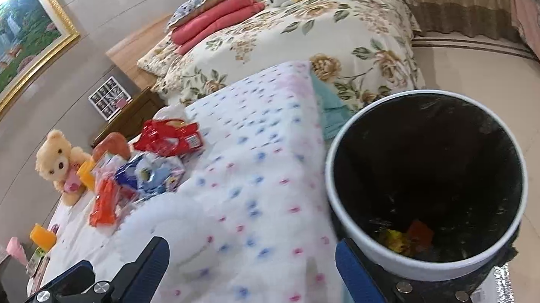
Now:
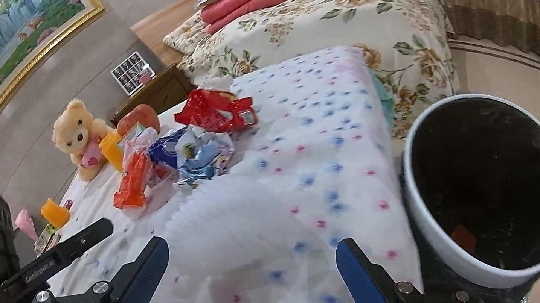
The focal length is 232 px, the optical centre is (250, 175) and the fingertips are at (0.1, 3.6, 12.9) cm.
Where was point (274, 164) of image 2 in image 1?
[210, 181]
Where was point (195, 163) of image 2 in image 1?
[150, 185]
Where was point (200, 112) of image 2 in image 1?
[154, 140]
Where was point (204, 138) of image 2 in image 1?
[157, 163]
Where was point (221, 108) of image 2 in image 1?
[170, 136]
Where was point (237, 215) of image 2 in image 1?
[170, 227]
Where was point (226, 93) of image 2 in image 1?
[177, 120]
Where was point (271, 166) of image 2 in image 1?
[208, 183]
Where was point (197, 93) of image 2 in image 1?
[150, 124]
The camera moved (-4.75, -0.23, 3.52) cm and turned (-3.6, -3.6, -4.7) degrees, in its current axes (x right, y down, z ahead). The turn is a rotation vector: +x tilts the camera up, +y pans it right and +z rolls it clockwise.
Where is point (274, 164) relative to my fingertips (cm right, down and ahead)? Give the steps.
In image 1: (210, 181)
Lens distortion: small
Without the rotation = (210, 181) rotated by (3.6, 3.6, 4.7) degrees = (225, 164)
Disparity in x = 225 - 274 = -49 px
Pixels from centre = 225 - 250 = -25 px
Depth = (focal length * move right - pixels from centre * move ahead) / disparity = (232 * (-4.75) - (-25) * 3.52) / (-49) = (-1102 - (-88)) / (-49) = -1014 / (-49) = 20.7 cm
Right of the camera = (x - centre x) * depth / focal length = (274 - 250) * 20.7 / 232 = 2.1 cm
Down from the camera = (y - centre y) * depth / focal length = (164 - 175) * 20.7 / 232 = -1.0 cm
From the fingertips = (right, down, depth) - fingertips = (2.1, -1.0, 20.7) - (0.1, 3.6, 12.9) = (2.0, -4.6, 7.8) cm
Between the fingers? no
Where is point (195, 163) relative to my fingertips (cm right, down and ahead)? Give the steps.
In image 1: (150, 185)
Lens distortion: too large to triangulate
Estimated depth ~ 23.2 cm
Right of the camera = (x - centre x) * depth / focal length = (195 - 250) * 23.2 / 232 = -5.5 cm
Down from the camera = (y - centre y) * depth / focal length = (163 - 175) * 23.2 / 232 = -1.2 cm
From the fingertips = (right, down, depth) - fingertips = (-5.5, -1.2, 23.2) - (0.1, 3.6, 12.9) = (-5.6, -4.8, 10.3) cm
Between the fingers? no
